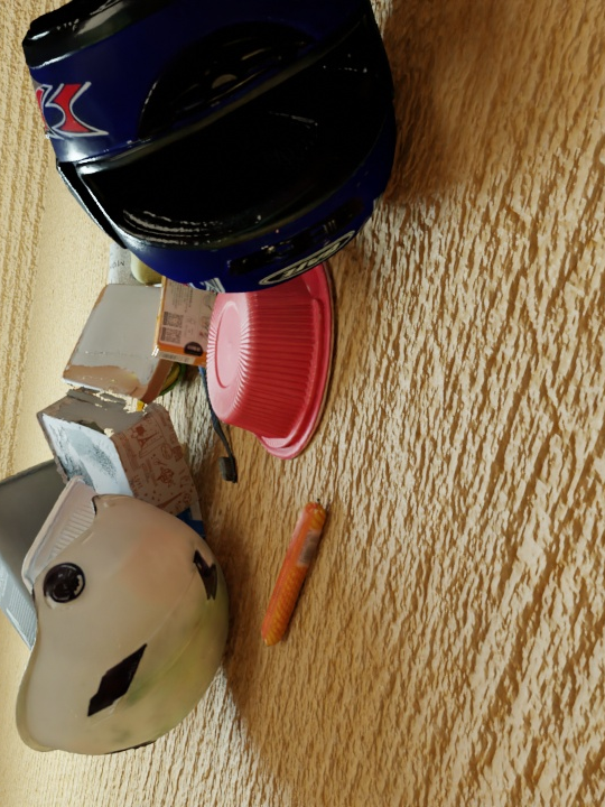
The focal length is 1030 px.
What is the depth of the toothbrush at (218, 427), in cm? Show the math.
Edge pixels: (205, 368), (227, 481)
Actual size parallel to the image plane ≈ 12.2 cm
Size in the image = √((227 - 205)² + (481 - 368)²) = 115 px
Depth = focal length · actual size / size in the image = 1030 · 12.2 / 115 = 109.3 cm
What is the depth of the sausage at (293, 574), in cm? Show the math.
Edge pixels: (319, 503), (268, 645)
Actual size parallel to the image plane ≈ 12.4 cm
Size in the image = √((319 - 268)² + (645 - 503)²) = 151 px
Depth = focal length · actual size / size in the image = 1030 · 12.4 / 151 = 84.6 cm
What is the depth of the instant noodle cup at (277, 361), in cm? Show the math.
Edge pixels: (290, 279), (290, 459)
Actual size parallel to the image plane ≈ 15.7 cm
Size in the image = 459 - 279 = 180 px
Depth = focal length · actual size / size in the image = 1030 · 15.7 / 180 = 89.8 cm
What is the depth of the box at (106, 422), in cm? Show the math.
Edge pixels: (148, 286), (192, 526)
Actual size parallel to the image plane ≈ 27.2 cm
Size in the image = √((192 - 148)² + (526 - 286)²) = 244 px
Depth = focal length · actual size / size in the image = 1030 · 27.2 / 244 = 114.8 cm
